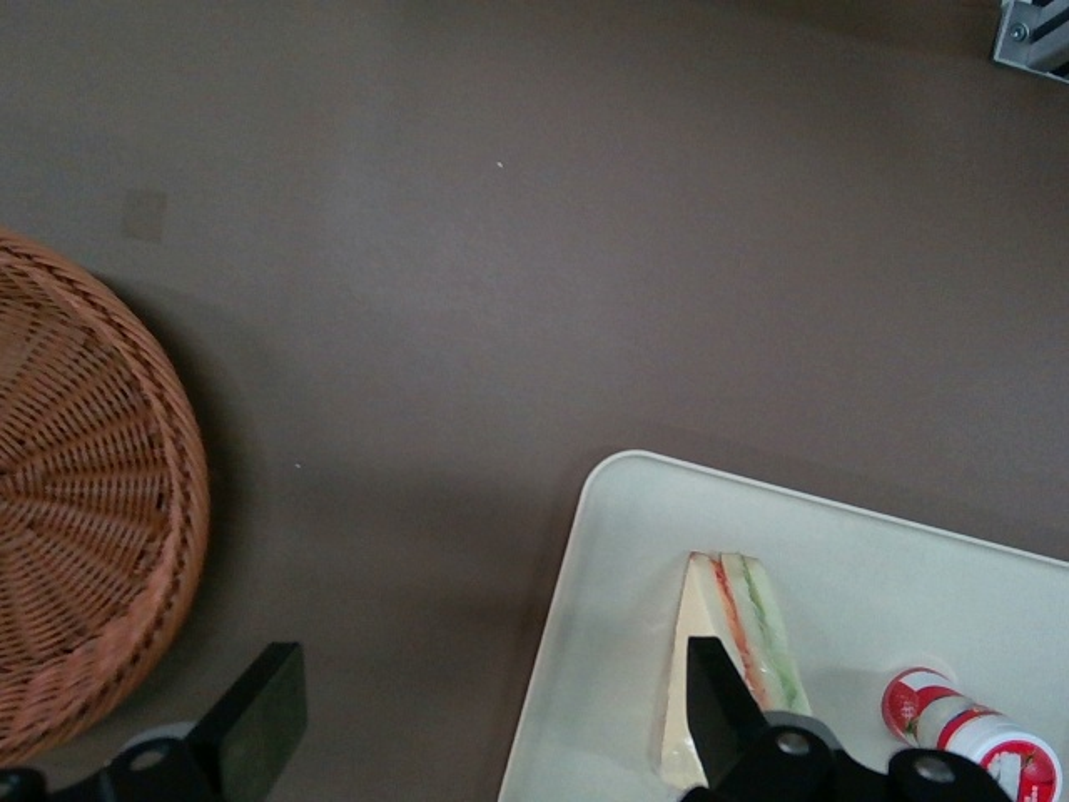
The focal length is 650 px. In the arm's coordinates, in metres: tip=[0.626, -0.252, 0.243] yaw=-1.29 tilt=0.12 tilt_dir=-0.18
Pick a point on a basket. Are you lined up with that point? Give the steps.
Basket: pixel (102, 455)
Spot straight below the gripper: (497, 472)
Error right in the picture: about -0.230 m
Error up in the picture: about 0.017 m
Picture right, in the arm's axes = (cos(yaw), sin(yaw)) = (cos(-1.29), sin(-1.29)) = (0.277, -0.961)
Picture up, in the arm's axes = (-sin(yaw), cos(yaw)) = (0.961, 0.277)
Move = error right * picture right + error up * picture up = -0.230 * (0.277, -0.961) + 0.017 * (0.961, 0.277) = (-0.047, 0.226) m
Goal = tip + move = (0.626, -0.252) + (-0.047, 0.226) = (0.579, -0.026) m
Distance to move = sqrt((-0.047)^2 + 0.226^2) = 0.231 m
Lined up (within 0.02 m)? 0.231 >= 0.02, so no
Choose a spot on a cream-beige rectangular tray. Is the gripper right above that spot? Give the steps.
Cream-beige rectangular tray: pixel (881, 593)
Spot straight below the gripper: (497, 472)
Error right in the picture: about 0.247 m
Error up in the picture: about -0.085 m
Picture right, in the arm's axes = (cos(yaw), sin(yaw)) = (cos(-1.29), sin(-1.29)) = (0.277, -0.961)
Picture up, in the arm's axes = (-sin(yaw), cos(yaw)) = (0.961, 0.277)
Move = error right * picture right + error up * picture up = 0.247 * (0.277, -0.961) + (-0.085) * (0.961, 0.277) = (-0.013, -0.261) m
Goal = tip + move = (0.626, -0.252) + (-0.013, -0.261) = (0.613, -0.513) m
Distance to move = sqrt((-0.013)^2 + (-0.261)^2) = 0.261 m
Lined up (within 0.02 m)? 0.261 >= 0.02, so no
